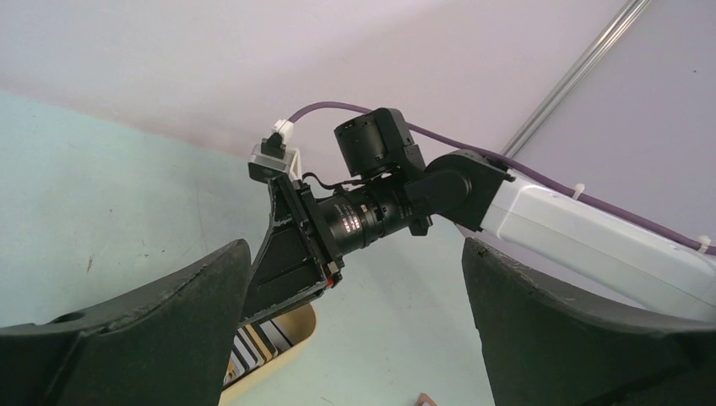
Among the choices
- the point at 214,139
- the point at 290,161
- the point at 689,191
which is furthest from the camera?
the point at 689,191

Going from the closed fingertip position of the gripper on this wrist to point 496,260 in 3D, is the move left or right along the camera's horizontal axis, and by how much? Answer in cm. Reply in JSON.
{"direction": "right", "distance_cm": 4.5}

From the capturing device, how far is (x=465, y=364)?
20.81 inches

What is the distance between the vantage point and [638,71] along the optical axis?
758 mm

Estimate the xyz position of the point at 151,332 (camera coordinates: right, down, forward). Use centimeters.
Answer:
(-4.5, 2.8, 7.8)

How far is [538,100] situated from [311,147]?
1.859 feet

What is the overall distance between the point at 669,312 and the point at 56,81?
0.681 m

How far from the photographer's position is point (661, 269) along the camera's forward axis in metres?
0.271

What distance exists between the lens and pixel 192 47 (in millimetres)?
487

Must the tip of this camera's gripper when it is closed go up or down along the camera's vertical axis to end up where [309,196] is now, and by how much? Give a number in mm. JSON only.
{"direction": "up", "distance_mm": 24}

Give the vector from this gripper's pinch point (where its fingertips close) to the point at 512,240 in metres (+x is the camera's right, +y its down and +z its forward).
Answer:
(0.132, 0.013, 0.161)

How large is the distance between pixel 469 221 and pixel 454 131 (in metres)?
0.533

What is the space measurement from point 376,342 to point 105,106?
0.481 meters

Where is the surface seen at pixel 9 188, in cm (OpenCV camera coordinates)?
(-33.9, -1.6, 34.8)

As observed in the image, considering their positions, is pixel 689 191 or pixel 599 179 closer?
pixel 689 191

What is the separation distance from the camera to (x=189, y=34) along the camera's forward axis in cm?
47.5

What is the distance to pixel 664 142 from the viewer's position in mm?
704

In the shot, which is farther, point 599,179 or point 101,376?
point 599,179

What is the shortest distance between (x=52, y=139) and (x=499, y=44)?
2.401 ft

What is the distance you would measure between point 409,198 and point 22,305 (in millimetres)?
321

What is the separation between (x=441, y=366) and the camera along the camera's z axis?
497 millimetres

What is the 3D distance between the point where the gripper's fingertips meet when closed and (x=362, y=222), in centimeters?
18.2

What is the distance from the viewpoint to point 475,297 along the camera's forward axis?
0.438 ft

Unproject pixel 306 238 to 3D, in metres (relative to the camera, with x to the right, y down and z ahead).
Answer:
(-0.042, 0.027, 0.291)

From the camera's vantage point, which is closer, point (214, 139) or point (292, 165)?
point (292, 165)

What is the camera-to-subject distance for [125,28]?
443mm

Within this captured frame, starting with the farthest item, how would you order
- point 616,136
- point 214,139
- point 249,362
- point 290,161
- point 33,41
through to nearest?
point 616,136 > point 214,139 > point 33,41 > point 290,161 > point 249,362
